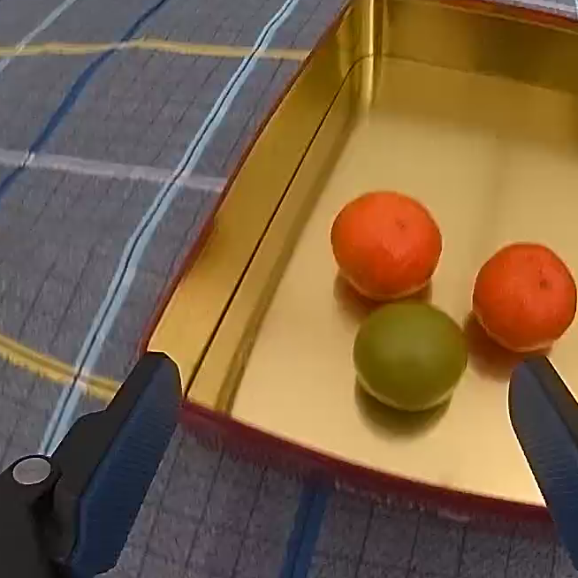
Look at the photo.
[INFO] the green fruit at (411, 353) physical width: 3.7 centimeters
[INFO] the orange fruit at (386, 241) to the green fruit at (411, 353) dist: 4.3 centimeters
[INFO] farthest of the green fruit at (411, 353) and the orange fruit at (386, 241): the orange fruit
